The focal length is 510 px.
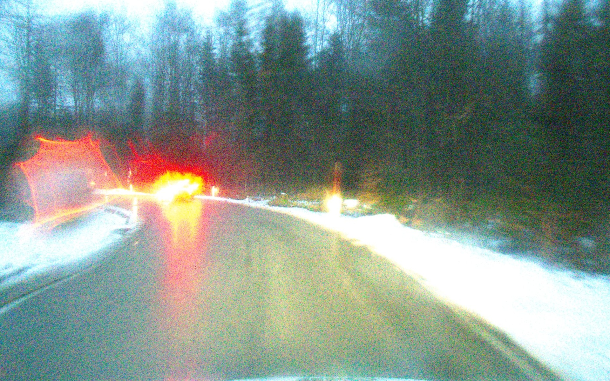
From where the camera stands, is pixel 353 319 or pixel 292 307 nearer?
pixel 353 319

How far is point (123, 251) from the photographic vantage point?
12037 millimetres

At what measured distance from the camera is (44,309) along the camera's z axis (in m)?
6.31

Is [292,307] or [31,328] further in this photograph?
[292,307]

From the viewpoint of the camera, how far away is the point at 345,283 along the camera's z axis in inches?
312

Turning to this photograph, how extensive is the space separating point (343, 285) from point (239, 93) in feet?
132

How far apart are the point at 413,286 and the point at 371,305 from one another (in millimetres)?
1432

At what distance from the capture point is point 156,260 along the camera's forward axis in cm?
1035

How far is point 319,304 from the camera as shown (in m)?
6.51

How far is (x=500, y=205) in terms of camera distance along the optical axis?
18855mm

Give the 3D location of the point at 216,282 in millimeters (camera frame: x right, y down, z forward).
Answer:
(-1424, 1381, 7780)

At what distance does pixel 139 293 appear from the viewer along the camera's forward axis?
727 cm

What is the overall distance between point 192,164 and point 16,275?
68.8 metres

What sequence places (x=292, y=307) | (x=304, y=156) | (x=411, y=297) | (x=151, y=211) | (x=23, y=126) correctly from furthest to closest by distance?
(x=304, y=156) > (x=23, y=126) > (x=151, y=211) > (x=411, y=297) > (x=292, y=307)

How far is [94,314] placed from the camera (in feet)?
20.1

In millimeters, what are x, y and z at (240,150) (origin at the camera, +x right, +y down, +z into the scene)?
(-7870, -3990, 57720)

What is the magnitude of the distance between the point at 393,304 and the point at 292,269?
289 cm

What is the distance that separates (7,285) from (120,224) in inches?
552

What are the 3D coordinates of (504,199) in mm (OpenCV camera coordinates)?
(7012, 425, 18461)

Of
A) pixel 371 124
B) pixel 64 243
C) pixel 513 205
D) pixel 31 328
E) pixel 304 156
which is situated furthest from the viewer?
pixel 304 156

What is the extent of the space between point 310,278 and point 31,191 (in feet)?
57.4

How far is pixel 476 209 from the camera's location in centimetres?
1992
